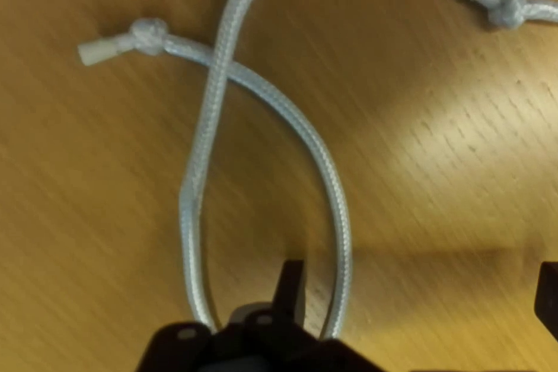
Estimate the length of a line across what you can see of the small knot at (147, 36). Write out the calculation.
True span ≈ 1.0 cm
Endpoints: (132, 36), (165, 36)
Span in pixels = 165 - 132 = 33 px
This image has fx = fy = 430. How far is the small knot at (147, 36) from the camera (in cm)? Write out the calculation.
Distance = focal length * true span / span in pixels = 430 * 1.0 / 33 = 13.0 cm
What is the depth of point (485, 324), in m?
0.174
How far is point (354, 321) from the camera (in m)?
0.171
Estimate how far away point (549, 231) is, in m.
0.165
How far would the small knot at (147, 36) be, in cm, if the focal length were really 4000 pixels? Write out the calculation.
Distance = focal length * true span / span in pixels = 4000 * 1.0 / 33 = 121.2 cm
